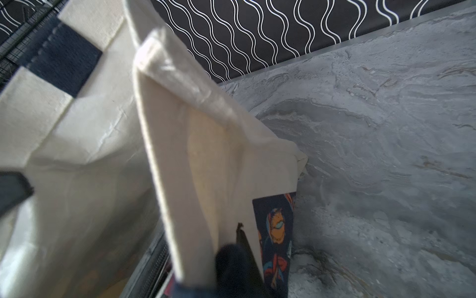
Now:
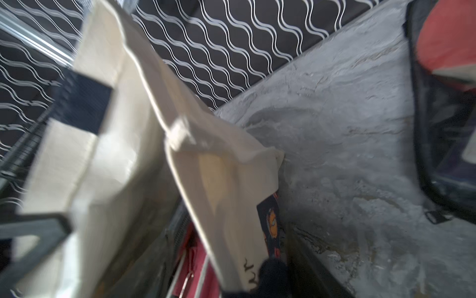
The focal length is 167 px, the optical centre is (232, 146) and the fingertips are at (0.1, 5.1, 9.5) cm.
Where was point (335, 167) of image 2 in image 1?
[397, 203]
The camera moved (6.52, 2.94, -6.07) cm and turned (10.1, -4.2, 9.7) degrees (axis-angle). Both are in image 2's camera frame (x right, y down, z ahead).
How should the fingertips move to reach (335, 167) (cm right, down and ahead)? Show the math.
In image 1: (397, 203)
Lens distortion: small
Corrected for the turn = (397, 203) rotated by (-10.1, 4.2, -9.7) degrees = (447, 209)
Shift in x = 447 - 335 = 112 px
Pixels from centre = 447 - 232 = 215 px
Depth = (focal length × move right - pixels from centre × move ahead) / shift = (167 × 6.52 - 215 × (-6.07)) / 112 = (1088.84 - (-1305.05)) / 112 = 2393.89 / 112 = 21.4 cm
Right of the camera ≈ 13.3 cm
Down from the camera ≈ 2.5 cm
Offset = (right, down, depth) - fingertips = (13.3, 2.5, 21.4) - (0.1, 5.1, 9.5) = (13.2, -2.6, 11.9) cm
Between the fingers? no
